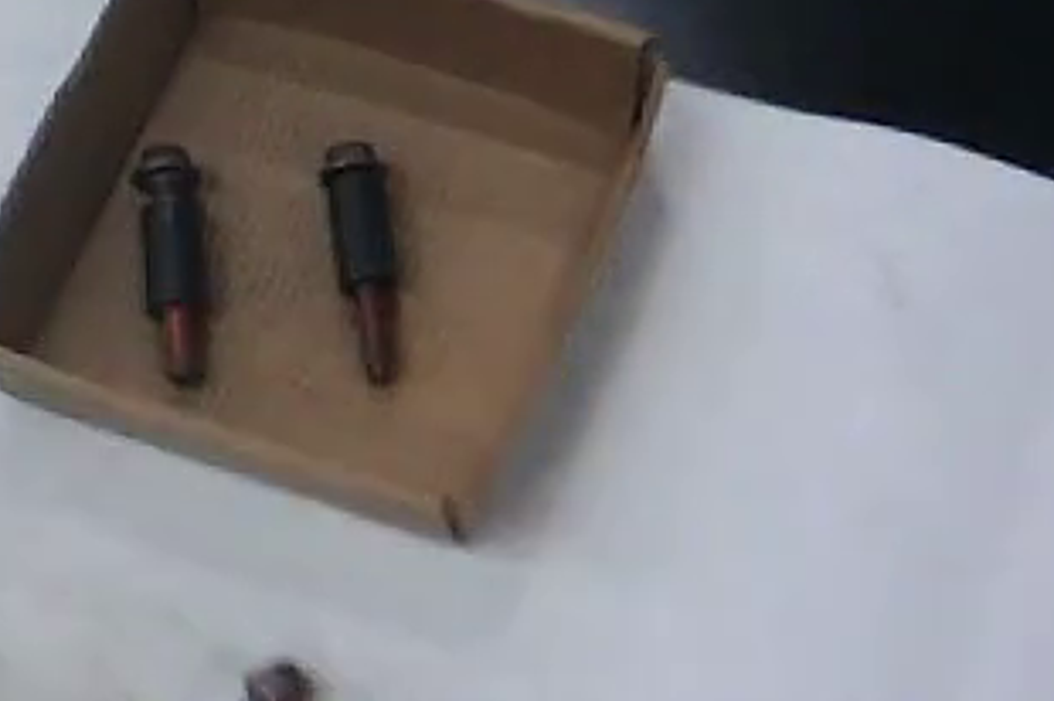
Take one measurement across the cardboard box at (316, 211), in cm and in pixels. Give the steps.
True span ≈ 16.5 cm
Edge pixels: (46, 122), (583, 299)
Apparent span = √((583 - 46)² + (299 - 122)²) = 565 px
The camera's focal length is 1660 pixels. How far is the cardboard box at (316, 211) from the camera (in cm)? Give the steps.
Distance = focal length × true span / apparent span = 1660 × 16.5 / 565 = 48.5 cm
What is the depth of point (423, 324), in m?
0.497
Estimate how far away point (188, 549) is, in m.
0.481
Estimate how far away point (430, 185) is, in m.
0.511
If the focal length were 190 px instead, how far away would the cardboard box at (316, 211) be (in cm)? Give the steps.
Distance = focal length × true span / apparent span = 190 × 16.5 / 565 = 5.5 cm
